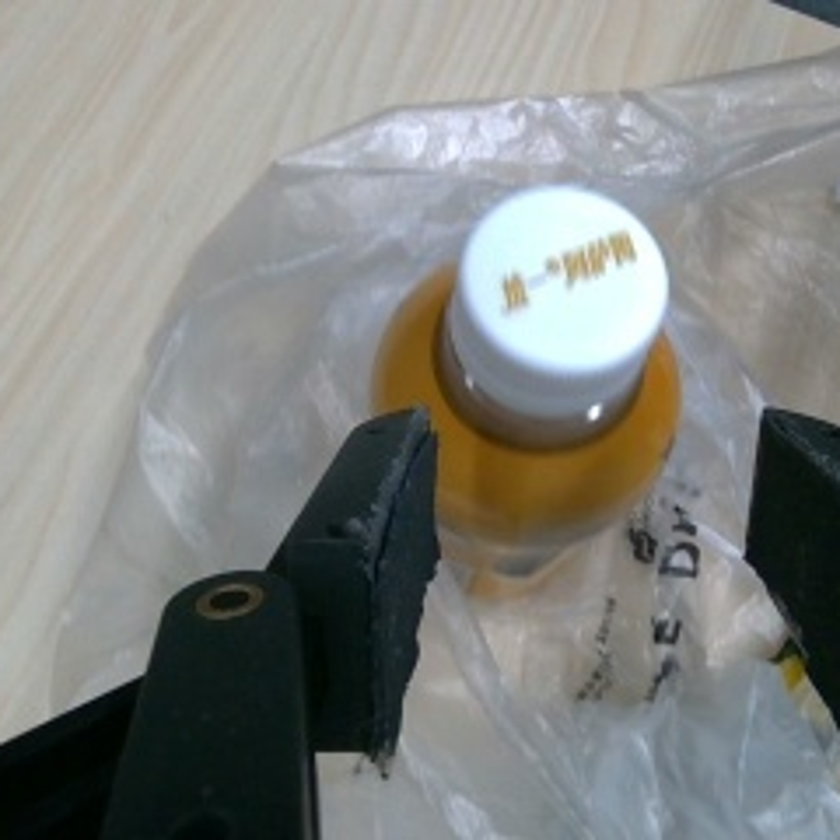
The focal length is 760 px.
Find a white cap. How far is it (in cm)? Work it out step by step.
Pixel: (561, 285)
Opposite edges: (520, 412), (594, 193)
Apparent size = sqrt((594 - 520)^2 + (412 - 193)^2) = 231 px
Physical size: about 3.3 cm
Distance from the camera = focal length * physical size / apparent size = 760 * 3.3 / 231 = 10.9 cm
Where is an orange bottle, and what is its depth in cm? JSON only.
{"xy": [526, 348], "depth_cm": 10.2}
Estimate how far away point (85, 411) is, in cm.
25.6
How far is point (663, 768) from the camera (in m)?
0.17
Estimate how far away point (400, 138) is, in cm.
25.8
